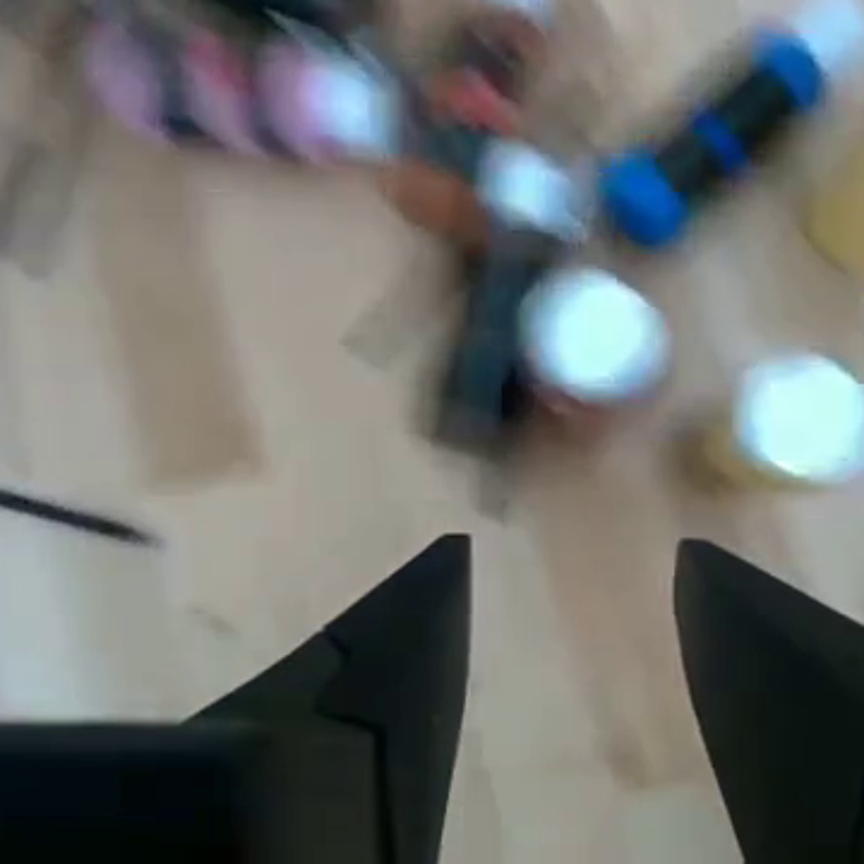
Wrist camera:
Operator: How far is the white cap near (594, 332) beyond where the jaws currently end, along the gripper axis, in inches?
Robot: 3.2 in
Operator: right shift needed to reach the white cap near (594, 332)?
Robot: yes
